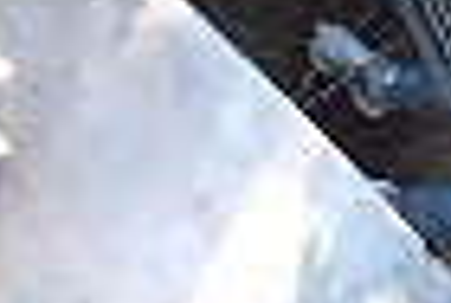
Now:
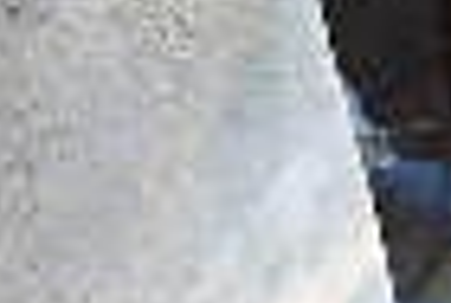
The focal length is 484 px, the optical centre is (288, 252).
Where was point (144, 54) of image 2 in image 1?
[130, 92]
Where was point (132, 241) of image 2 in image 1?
[154, 168]
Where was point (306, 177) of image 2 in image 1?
[238, 114]
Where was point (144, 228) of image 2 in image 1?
[158, 161]
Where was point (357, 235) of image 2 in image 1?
[294, 136]
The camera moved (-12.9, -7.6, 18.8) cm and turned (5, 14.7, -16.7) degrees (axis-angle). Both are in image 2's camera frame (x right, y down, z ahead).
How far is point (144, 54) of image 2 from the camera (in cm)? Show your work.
In image 1: (130, 92)
Lens distortion: too large to triangulate
Depth by eye ≈ 14.8 cm
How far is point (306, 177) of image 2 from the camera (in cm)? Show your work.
In image 1: (238, 114)
Lens distortion: small
Corrected for the turn = (238, 114) rotated by (-5, -14.7, 16.7) degrees = (149, 126)
Shift in x = 149 - 306 = -157 px
Pixels from centre = 149 - 288 = -139 px
Depth = (focal length · move right - pixels from centre · move ahead) / shift = (484 · (-12.9) - (-139) · 18.8) / (-157) = (-6243.6 - (-2613.2)) / (-157) = -3630.4 / (-157) = 23.1 cm
